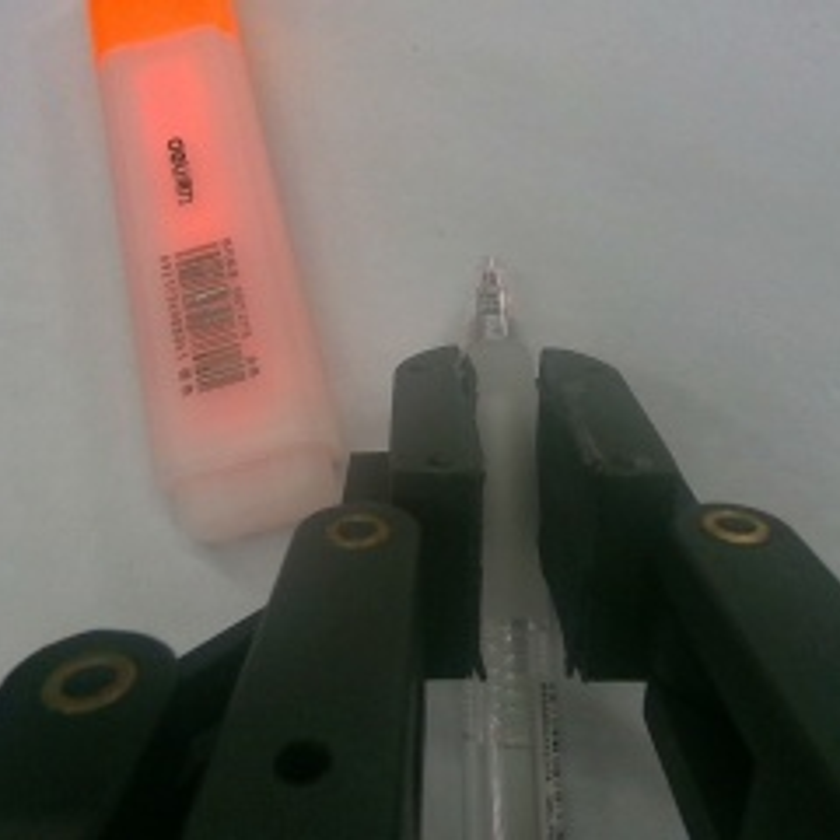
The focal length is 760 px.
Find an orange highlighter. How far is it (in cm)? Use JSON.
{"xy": [243, 428], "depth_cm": 10.0}
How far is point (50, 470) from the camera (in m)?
0.115
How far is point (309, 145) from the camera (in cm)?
13.5
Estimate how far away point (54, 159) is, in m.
0.136
